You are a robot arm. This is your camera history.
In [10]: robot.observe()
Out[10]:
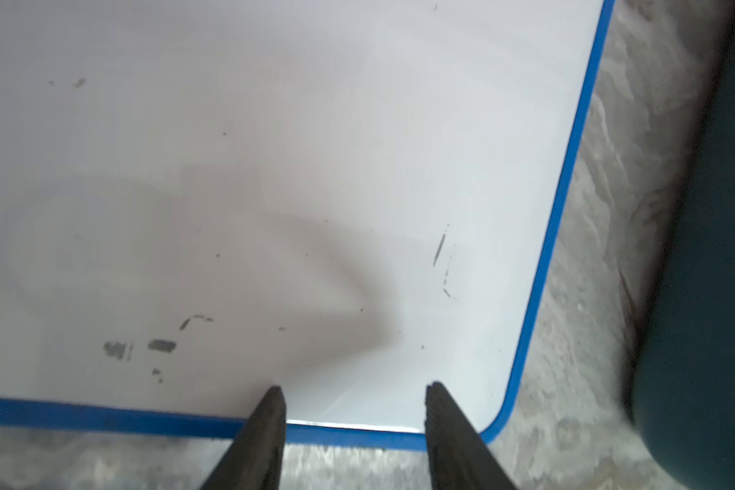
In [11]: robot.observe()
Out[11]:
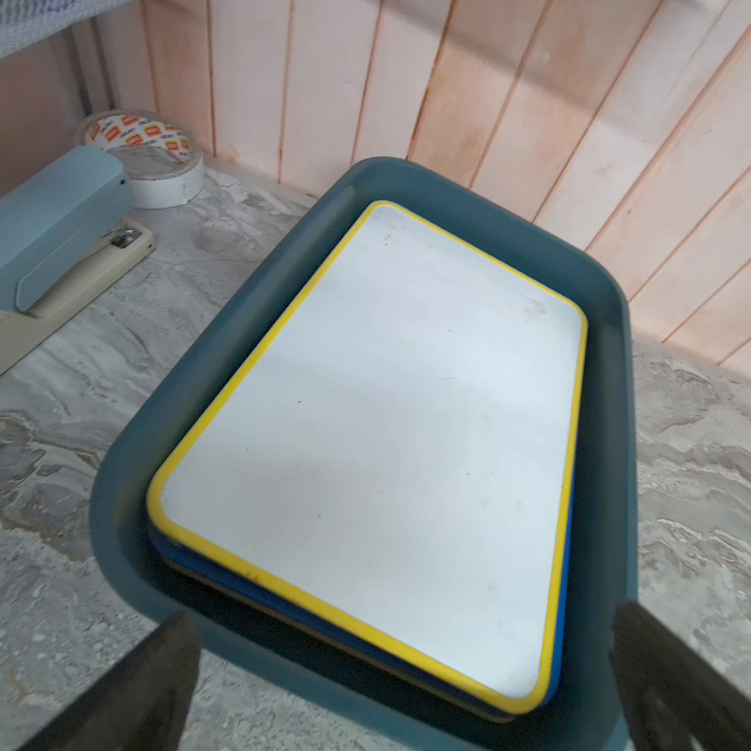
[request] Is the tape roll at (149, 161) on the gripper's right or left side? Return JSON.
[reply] {"result": "left"}
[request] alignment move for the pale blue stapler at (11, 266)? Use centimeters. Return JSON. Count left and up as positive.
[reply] {"left_cm": 21.5, "up_cm": 3.8}
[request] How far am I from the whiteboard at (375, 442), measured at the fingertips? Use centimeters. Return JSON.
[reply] {"result_cm": 15.0}
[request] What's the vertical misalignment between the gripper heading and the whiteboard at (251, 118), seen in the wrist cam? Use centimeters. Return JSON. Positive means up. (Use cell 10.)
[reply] {"up_cm": 6.9}
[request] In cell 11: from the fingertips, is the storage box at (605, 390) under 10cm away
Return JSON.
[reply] {"result": false}
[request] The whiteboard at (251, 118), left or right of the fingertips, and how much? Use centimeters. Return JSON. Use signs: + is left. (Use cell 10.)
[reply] {"left_cm": 3.0}
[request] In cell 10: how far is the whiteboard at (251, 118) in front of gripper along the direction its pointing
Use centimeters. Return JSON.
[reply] {"result_cm": 3.1}
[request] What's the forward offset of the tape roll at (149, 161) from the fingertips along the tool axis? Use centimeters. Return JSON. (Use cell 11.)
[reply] {"result_cm": 32.9}
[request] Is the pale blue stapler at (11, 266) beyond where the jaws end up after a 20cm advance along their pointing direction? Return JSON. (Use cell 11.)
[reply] {"result": false}
